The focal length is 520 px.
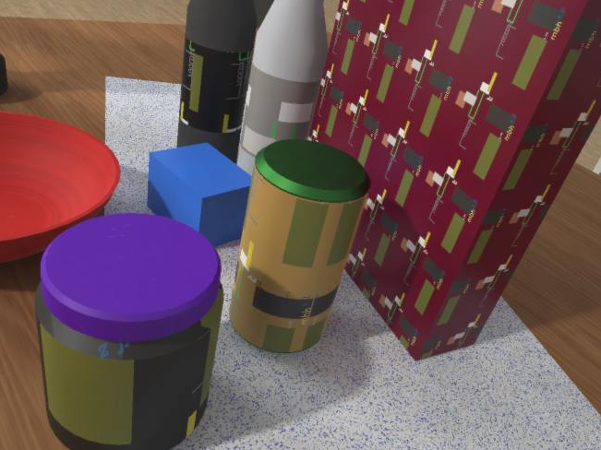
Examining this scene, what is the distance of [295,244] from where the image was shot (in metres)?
0.278

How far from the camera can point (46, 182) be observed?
0.416 m

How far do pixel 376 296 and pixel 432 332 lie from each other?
0.191 feet

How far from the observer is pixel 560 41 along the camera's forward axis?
23.2 centimetres

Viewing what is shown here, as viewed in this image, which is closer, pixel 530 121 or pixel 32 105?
pixel 530 121

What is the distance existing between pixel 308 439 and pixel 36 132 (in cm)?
32.0

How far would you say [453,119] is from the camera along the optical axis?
0.295 m

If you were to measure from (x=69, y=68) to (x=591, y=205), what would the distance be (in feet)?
2.176

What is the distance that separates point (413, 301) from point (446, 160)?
0.098m

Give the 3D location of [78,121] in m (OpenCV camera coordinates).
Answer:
(-0.223, -0.105, 0.535)

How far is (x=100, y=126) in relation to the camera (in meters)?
0.534

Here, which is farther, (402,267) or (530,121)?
(402,267)

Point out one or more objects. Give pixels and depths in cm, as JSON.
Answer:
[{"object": "block", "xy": [199, 191], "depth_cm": 37.6}, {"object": "can", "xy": [295, 242], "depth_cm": 27.7}, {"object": "jar", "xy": [127, 334], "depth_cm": 20.3}]

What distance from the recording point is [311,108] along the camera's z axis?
44.5 centimetres

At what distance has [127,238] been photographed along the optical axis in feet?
0.781

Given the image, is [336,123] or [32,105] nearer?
[336,123]

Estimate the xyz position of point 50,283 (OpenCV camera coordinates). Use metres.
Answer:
(-0.097, 0.023, 0.206)

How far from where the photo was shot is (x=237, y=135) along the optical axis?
0.504 metres
